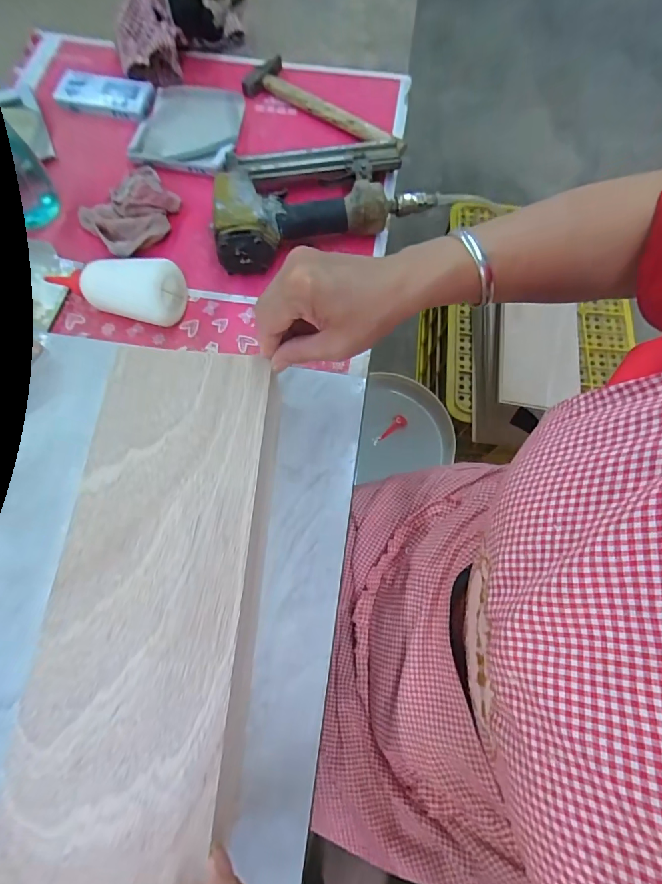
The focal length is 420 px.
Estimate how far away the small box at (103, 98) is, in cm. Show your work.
Endpoints: (56, 88), (153, 103)
True span ≈ 13.4 cm
Apparent span = sqrt((153 - 56)^2 + (103 - 88)^2) = 98 px
Depth = focal length * true span / apparent span = 420 * 13.4 / 98 = 57.4 cm
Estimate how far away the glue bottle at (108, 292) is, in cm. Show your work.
Endpoints: (46, 276), (185, 310)
True span ≈ 15.2 cm
Apparent span = sqrt((185 - 46)^2 + (310 - 276)^2) = 143 px
Depth = focal length * true span / apparent span = 420 * 15.2 / 143 = 44.6 cm
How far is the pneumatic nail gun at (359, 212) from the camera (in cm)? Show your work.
Endpoints: (212, 217), (435, 198)
True span ≈ 26.3 cm
Apparent span = sqrt((435 - 212)^2 + (217 - 198)^2) = 224 px
Depth = focal length * true span / apparent span = 420 * 26.3 / 224 = 49.3 cm
